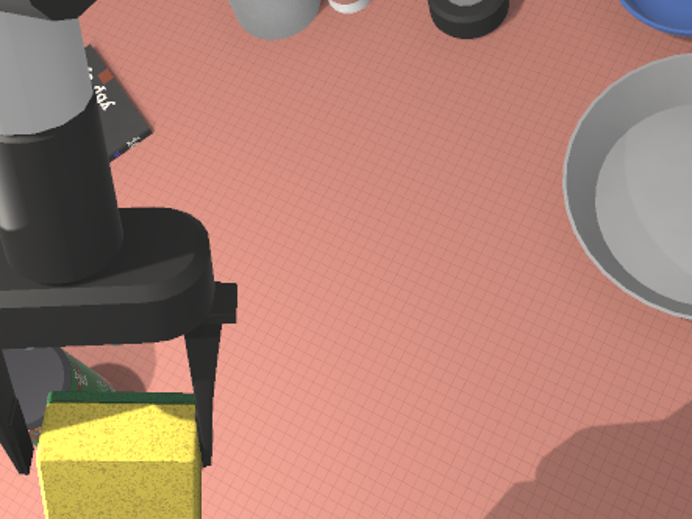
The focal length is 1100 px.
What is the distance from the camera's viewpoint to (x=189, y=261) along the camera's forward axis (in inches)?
16.85

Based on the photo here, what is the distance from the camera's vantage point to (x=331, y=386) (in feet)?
2.997

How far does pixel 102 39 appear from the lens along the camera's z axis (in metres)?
1.090

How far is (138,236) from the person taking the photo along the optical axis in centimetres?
43.8

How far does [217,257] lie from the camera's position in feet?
3.205

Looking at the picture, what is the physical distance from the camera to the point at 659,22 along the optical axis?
3.174 ft

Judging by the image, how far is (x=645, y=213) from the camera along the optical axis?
91.3 centimetres
